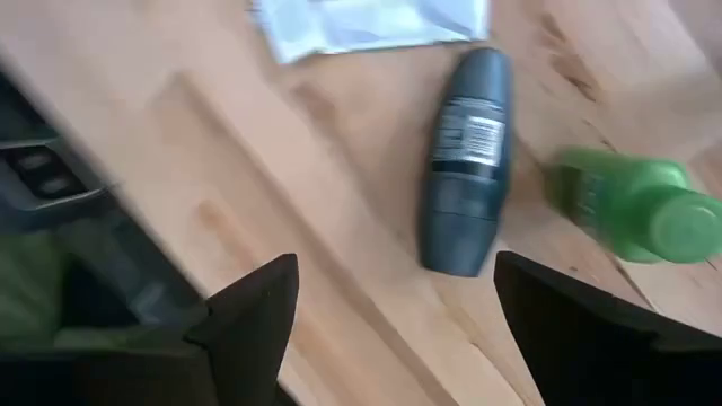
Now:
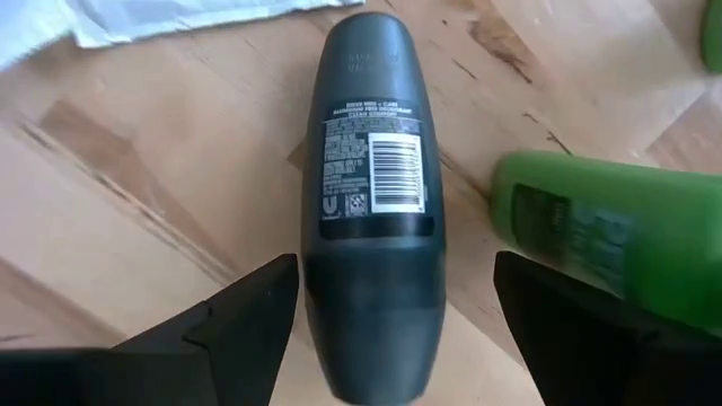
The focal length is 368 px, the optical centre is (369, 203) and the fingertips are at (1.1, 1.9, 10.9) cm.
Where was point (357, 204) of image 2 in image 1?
[457, 153]
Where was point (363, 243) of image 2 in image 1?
[454, 174]
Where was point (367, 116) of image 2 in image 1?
[471, 107]
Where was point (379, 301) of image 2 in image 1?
[458, 208]
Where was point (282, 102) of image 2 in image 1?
[423, 95]
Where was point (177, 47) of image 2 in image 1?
[371, 58]
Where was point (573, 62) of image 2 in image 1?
[629, 91]
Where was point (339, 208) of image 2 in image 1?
[446, 154]
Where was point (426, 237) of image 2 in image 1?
[494, 180]
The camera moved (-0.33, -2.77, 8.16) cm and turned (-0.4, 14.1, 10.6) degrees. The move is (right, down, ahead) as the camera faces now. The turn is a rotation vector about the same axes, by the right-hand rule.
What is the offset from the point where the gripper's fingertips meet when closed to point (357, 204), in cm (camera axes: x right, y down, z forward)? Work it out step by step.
Match in image 1: (457, 153)
Lens distortion: small
Without the rotation = (457, 153) rotated by (0.4, -14.1, -10.6) degrees = (355, 145)
Shift in y = 145 - 204 = -59 px
Pixels from centre = 145 - 203 = -58 px
Depth = (focal length * move down - pixels from centre * move ahead) / shift = (368 * (-2.77) - (-58) * 8.16) / (-59) = (-1019.36 - (-473.28)) / (-59) = -546.08 / (-59) = 9.3 cm
Right of the camera = (x - centre x) * depth / focal length = (357 - 369) * 9.3 / 368 = -0.3 cm
Down from the camera = (y - centre y) * depth / focal length = (204 - 203) * 9.3 / 368 = 0.0 cm
From the fingertips = (right, down, depth) - fingertips = (-0.3, 0.0, 9.3) - (1.1, 1.9, 10.9) = (-1.4, -1.9, -1.6) cm
Between the fingers? no
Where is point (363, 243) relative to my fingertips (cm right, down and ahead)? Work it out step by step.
Match in image 1: (454, 174)
Lens distortion: small
Without the rotation = (454, 174) rotated by (0.4, -14.1, -10.6) degrees = (356, 166)
Shift in y = 166 - 243 = -77 px
Pixels from centre = 166 - 203 = -37 px
Depth = (focal length * move down - pixels from centre * move ahead) / shift = (368 * (-2.77) - (-37) * 8.16) / (-77) = (-1019.36 - (-301.92)) / (-77) = -717.44 / (-77) = 9.3 cm
Right of the camera = (x - centre x) * depth / focal length = (363 - 369) * 9.3 / 368 = -0.2 cm
Down from the camera = (y - centre y) * depth / focal length = (243 - 203) * 9.3 / 368 = 1.0 cm
From the fingertips = (right, down, depth) - fingertips = (-0.2, 1.0, 9.3) - (1.1, 1.9, 10.9) = (-1.3, -0.9, -1.6) cm
Between the fingers? maybe
